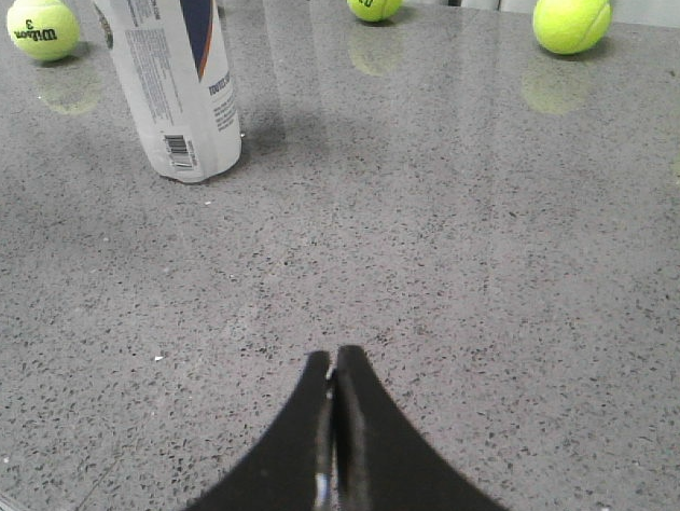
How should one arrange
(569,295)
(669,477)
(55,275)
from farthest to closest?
1. (55,275)
2. (569,295)
3. (669,477)

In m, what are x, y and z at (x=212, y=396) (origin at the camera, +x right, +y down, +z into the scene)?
(-0.063, 0.070, 0.265)

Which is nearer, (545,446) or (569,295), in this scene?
(545,446)

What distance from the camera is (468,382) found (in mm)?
262

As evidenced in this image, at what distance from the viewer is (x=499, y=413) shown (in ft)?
0.82

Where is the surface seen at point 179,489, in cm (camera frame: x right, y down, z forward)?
(-7.0, 10.1, 23.3)

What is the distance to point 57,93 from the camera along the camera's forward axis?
516 mm

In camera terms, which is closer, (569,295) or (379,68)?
(569,295)

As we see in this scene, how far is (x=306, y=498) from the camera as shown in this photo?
6.4 cm

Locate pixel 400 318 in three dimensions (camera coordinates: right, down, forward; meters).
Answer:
(0.033, 0.035, 0.293)

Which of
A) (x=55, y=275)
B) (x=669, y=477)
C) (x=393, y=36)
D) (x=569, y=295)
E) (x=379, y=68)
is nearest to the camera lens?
(x=669, y=477)

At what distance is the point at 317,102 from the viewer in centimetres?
47.3

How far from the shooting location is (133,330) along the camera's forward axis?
298mm

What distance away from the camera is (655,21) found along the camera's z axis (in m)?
0.56

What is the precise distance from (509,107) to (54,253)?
36.5cm

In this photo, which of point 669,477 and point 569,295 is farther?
point 569,295

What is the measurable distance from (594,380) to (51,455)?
0.26m

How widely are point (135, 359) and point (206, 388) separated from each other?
4.6 cm

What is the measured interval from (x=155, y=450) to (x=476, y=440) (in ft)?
0.48

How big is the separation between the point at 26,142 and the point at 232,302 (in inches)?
10.98

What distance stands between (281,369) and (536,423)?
0.12 metres

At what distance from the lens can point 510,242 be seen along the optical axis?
1.085ft

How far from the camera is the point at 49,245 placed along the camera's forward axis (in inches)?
13.98
